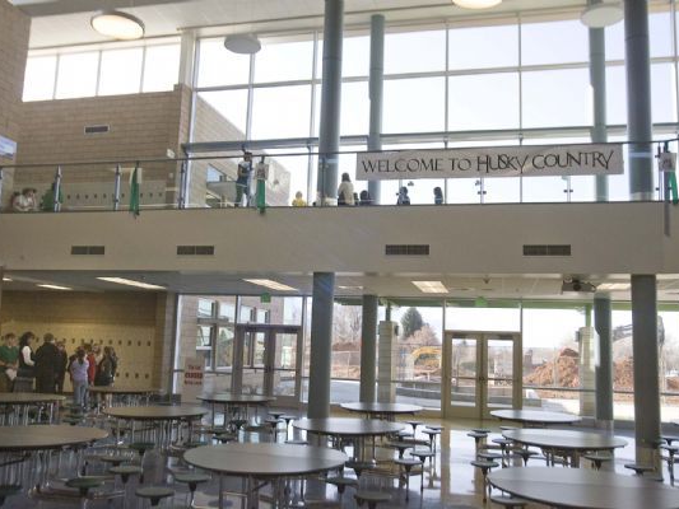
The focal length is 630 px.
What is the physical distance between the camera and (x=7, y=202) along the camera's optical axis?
1316 centimetres

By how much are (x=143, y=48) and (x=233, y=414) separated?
458 inches

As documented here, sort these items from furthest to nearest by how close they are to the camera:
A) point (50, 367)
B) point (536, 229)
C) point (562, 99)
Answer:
point (562, 99) > point (50, 367) > point (536, 229)

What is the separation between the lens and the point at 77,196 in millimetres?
12826

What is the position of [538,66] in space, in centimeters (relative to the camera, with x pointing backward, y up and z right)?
(-1652, 490, 518)

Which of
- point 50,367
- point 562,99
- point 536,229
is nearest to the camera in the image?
point 536,229

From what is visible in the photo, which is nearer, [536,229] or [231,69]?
[536,229]

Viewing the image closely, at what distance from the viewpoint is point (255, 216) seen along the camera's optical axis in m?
11.6

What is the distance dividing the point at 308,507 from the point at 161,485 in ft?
6.67

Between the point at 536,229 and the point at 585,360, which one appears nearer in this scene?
the point at 536,229

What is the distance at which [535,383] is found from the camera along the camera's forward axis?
1655cm

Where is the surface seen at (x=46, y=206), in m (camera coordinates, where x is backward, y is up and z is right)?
(-12.97, 0.98, -6.04)

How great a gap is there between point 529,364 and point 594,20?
8.53 metres

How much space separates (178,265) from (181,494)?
5.05 m

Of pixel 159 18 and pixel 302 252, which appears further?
pixel 159 18

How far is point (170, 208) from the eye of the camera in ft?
39.5

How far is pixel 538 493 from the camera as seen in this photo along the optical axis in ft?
16.2

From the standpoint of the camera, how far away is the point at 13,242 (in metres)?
12.8

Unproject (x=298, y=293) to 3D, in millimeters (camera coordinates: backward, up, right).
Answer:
(-16756, -1031, -1083)

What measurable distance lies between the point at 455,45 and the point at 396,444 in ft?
40.4

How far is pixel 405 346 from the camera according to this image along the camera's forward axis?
57.3ft

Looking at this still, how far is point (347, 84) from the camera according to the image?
57.9 feet

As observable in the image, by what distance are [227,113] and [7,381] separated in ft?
30.9
